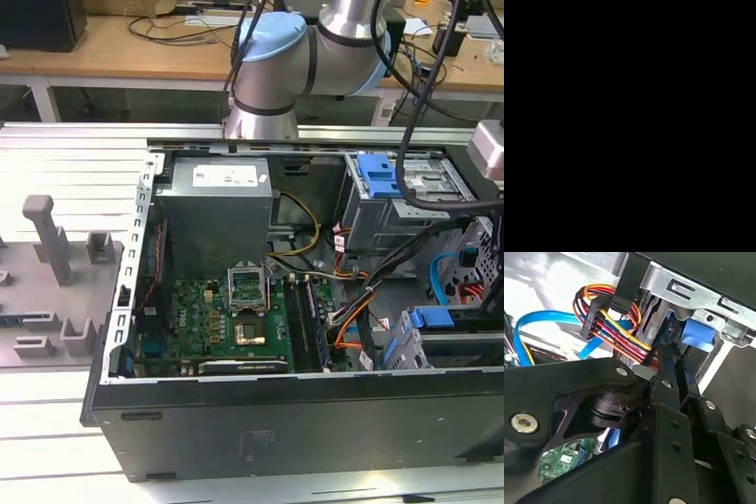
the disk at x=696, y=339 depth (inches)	6
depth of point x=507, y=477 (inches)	3
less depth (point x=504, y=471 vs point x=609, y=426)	point x=504, y=471
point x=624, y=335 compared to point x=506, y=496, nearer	point x=506, y=496
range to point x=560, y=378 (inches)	4
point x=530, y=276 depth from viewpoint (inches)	11
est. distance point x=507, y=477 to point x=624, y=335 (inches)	4
